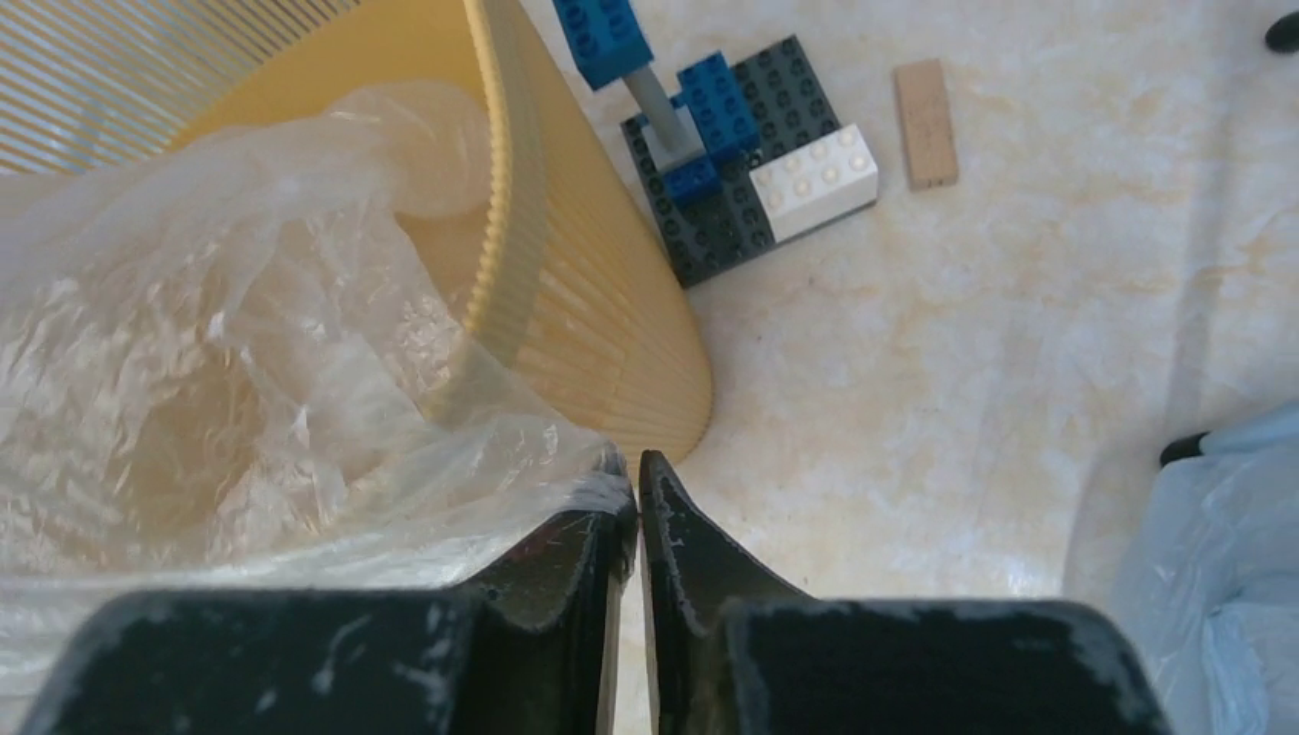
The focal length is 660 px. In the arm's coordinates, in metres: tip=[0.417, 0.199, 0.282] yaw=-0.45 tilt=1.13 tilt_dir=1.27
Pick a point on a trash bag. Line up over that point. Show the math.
Trash bag: at (1206, 585)
Spot straight below the gripper: (771, 508)
Gap right in the picture ≈ 0.190 m
Gap up in the picture ≈ -0.037 m
Picture right, in the arm's axes = (cos(yaw), sin(yaw)) = (cos(-0.45), sin(-0.45)) = (0.900, -0.435)
Picture up, in the arm's axes = (-sin(yaw), cos(yaw)) = (0.435, 0.900)
Move = gap right × picture right + gap up × picture up = 0.190 × (0.900, -0.435) + (-0.037) × (0.435, 0.900) = (0.155, -0.116) m
Target = tip + move = (0.417, 0.199) + (0.155, -0.116) = (0.572, 0.083) m
Length of the move = √(0.155² + (-0.116)²) = 0.194 m
Lined up already (within 0.02 m)? 0.194 ≥ 0.02, so no
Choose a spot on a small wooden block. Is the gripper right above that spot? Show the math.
Small wooden block: at (918, 77)
Spot straight below the gripper: (771, 508)
Gap right in the picture ≈ 0.101 m
Gap up in the picture ≈ 0.251 m
Picture right, in the arm's axes = (cos(yaw), sin(yaw)) = (cos(-0.45), sin(-0.45)) = (0.900, -0.435)
Picture up, in the arm's axes = (-sin(yaw), cos(yaw)) = (0.435, 0.900)
Move = gap right × picture right + gap up × picture up = 0.101 × (0.900, -0.435) + 0.251 × (0.435, 0.900) = (0.200, 0.182) m
Target = tip + move = (0.417, 0.199) + (0.200, 0.182) = (0.617, 0.381) m
Length of the move = √(0.200² + 0.182²) = 0.270 m
Lined up (within 0.02 m)? 0.270 ≥ 0.02, so no
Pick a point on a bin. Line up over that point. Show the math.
Bin: at (132, 75)
Spot straight below the gripper: (771, 508)
Gap right in the picture ≈ -0.288 m
Gap up in the picture ≈ 0.207 m
Picture right, in the arm's axes = (cos(yaw), sin(yaw)) = (cos(-0.45), sin(-0.45)) = (0.900, -0.435)
Picture up, in the arm's axes = (-sin(yaw), cos(yaw)) = (0.435, 0.900)
Move = gap right × picture right + gap up × picture up = -0.288 × (0.900, -0.435) + 0.207 × (0.435, 0.900) = (-0.169, 0.312) m
Target = tip + move = (0.417, 0.199) + (-0.169, 0.312) = (0.248, 0.511) m
Length of the move = √((-0.169)² + 0.312²) = 0.355 m
Lined up already (within 0.02 m)? 0.355 ≥ 0.02, so no
